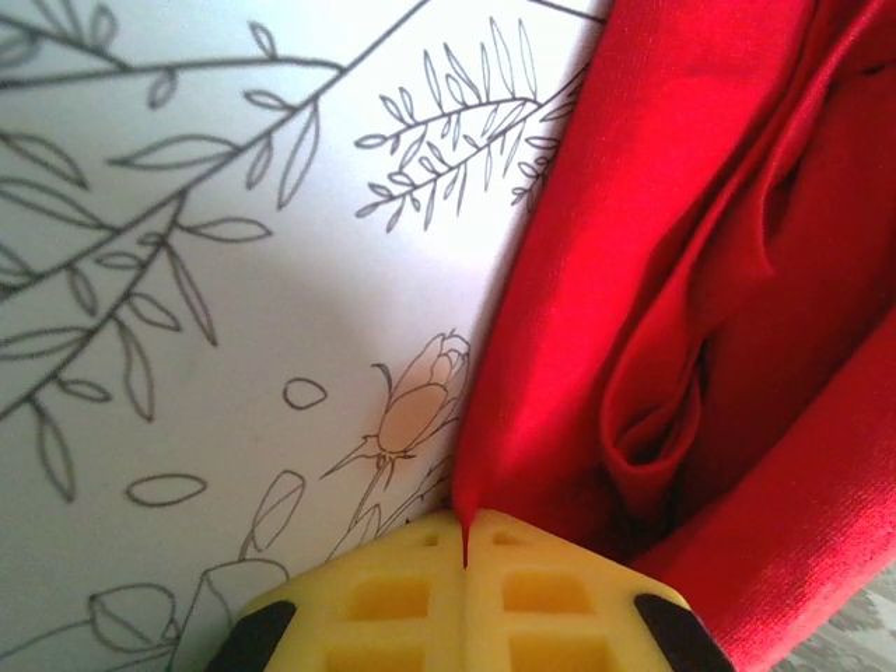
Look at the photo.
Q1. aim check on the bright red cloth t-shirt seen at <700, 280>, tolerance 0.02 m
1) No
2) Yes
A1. 1)

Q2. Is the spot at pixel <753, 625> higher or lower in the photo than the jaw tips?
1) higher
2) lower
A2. 2)

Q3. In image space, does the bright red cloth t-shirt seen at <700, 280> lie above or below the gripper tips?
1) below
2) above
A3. 2)

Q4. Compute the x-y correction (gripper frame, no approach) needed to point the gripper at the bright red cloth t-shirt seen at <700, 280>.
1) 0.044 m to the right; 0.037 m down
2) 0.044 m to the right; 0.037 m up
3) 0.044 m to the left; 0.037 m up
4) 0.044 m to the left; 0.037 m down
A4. 2)

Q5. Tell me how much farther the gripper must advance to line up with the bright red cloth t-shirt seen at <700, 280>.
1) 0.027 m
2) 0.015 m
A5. 1)

